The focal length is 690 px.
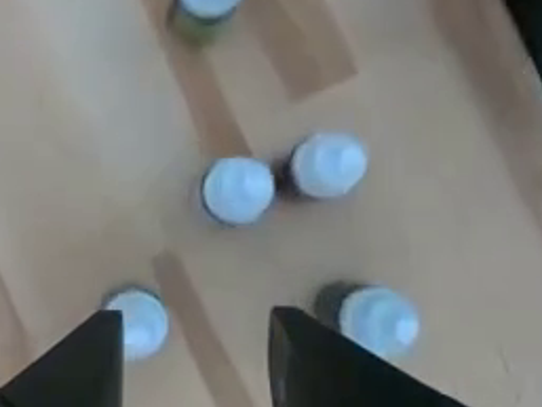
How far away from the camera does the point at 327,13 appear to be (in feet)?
0.753

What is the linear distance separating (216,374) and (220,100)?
3.43 inches

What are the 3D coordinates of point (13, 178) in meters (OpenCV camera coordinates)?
(-0.080, -0.008, 0.203)

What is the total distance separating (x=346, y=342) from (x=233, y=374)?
130 millimetres

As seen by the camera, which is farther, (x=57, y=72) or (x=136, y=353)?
(x=57, y=72)

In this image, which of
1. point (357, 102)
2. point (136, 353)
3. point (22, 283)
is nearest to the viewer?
point (136, 353)

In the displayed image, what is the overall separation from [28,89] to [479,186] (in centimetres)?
14.9

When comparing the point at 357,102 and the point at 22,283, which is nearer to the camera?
the point at 22,283

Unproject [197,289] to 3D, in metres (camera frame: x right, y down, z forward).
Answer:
(-0.024, 0.027, 0.215)

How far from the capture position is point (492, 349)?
0.778ft

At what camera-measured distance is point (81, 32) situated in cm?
21.1

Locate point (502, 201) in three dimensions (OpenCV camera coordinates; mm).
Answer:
(74, 0, 240)

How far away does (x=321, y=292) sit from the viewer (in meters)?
0.224

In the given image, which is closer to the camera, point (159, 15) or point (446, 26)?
point (159, 15)

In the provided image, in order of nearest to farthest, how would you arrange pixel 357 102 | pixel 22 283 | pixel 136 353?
pixel 136 353 → pixel 22 283 → pixel 357 102

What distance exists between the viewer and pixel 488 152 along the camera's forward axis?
0.240 metres

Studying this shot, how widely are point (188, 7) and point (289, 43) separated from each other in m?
0.045

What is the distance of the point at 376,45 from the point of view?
0.233m

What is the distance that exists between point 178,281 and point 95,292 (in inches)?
1.03

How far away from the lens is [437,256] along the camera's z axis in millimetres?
234

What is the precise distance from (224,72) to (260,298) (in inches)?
2.87

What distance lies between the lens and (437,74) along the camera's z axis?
23.7cm

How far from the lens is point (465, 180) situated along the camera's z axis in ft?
0.780
